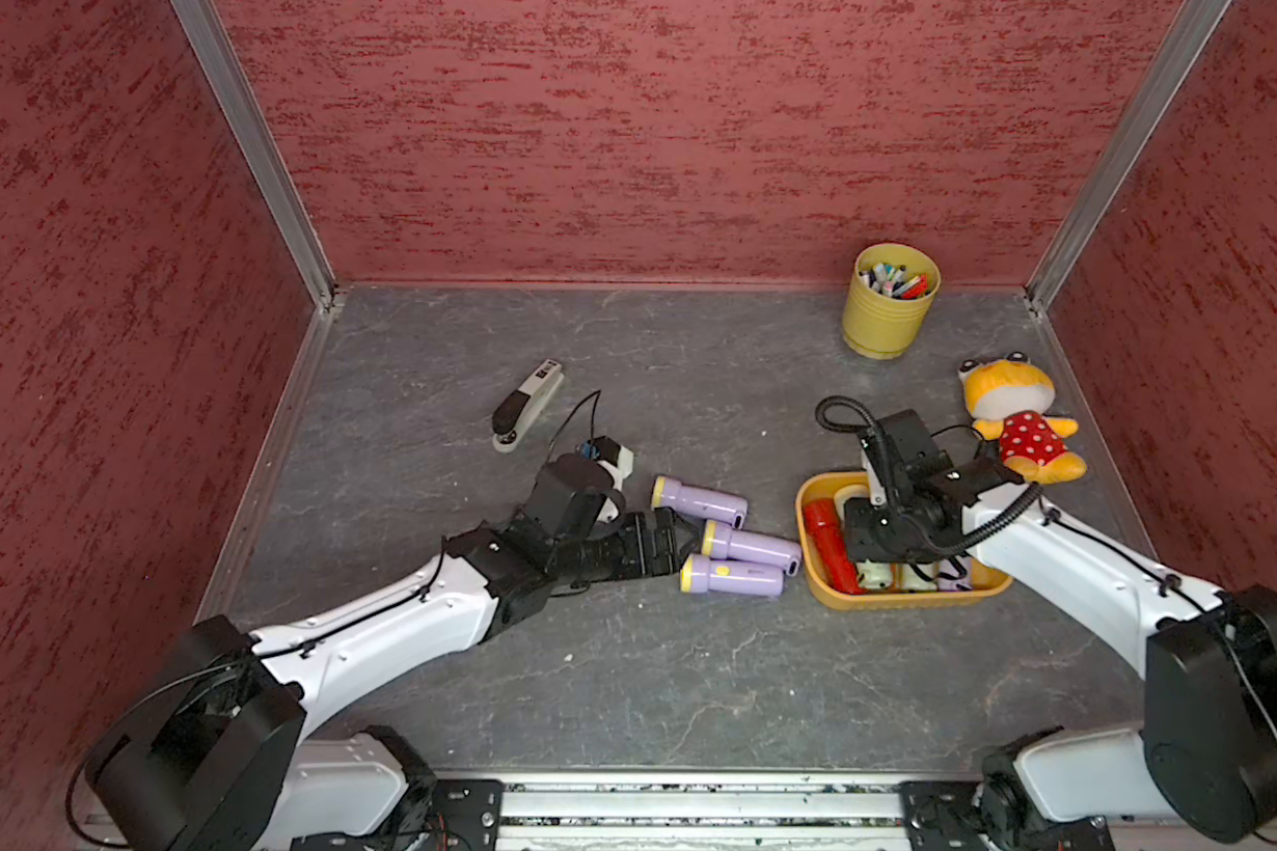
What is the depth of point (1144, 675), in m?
0.481
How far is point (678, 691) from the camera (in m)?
0.838
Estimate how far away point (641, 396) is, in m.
1.102
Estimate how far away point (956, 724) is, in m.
0.819
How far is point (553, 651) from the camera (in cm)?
86.7
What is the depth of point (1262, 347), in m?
0.831
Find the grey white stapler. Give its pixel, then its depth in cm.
(542, 385), 105.9 cm
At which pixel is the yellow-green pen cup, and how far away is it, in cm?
(890, 293), 105.1 cm
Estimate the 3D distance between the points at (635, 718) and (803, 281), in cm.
74.3
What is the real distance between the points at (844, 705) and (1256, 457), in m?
0.535
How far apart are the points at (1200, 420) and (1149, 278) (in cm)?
20.6
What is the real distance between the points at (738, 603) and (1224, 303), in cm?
67.3
